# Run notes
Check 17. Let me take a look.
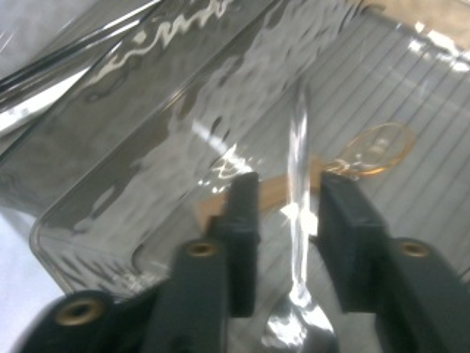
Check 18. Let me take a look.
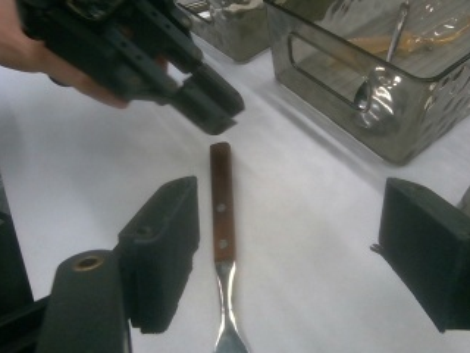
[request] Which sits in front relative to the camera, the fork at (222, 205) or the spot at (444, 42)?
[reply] The fork at (222, 205).
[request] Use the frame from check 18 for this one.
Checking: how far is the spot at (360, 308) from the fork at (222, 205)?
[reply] 107 mm.
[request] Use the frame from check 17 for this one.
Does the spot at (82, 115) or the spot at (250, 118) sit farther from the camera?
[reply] The spot at (250, 118).
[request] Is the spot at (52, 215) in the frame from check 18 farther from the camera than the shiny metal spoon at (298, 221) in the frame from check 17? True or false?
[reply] True.
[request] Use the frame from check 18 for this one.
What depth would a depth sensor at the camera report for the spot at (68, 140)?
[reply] 307 mm.
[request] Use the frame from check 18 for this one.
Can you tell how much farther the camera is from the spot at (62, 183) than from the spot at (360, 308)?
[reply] 103 mm.
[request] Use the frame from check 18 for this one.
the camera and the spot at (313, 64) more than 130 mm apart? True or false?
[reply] True.
